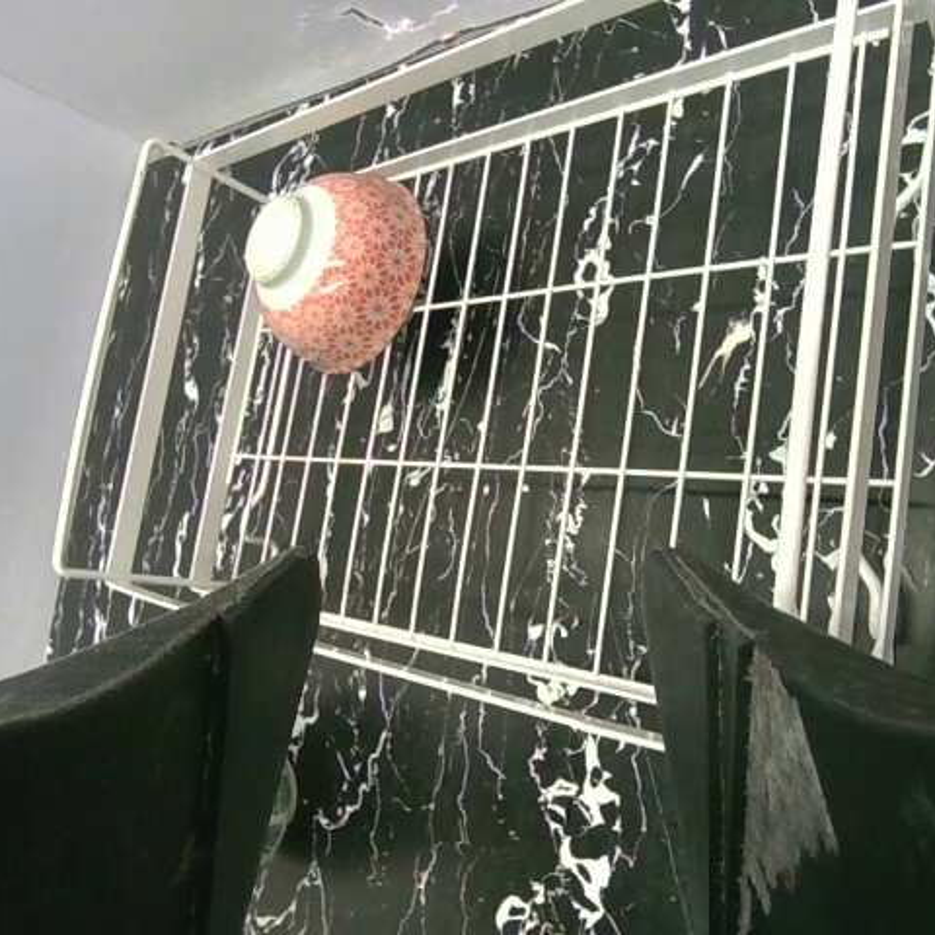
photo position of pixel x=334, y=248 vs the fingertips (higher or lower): Higher.
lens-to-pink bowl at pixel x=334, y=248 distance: 390 millimetres.
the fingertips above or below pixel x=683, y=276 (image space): Below.
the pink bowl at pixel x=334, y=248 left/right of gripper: Left.
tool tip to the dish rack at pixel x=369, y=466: 343 millimetres.
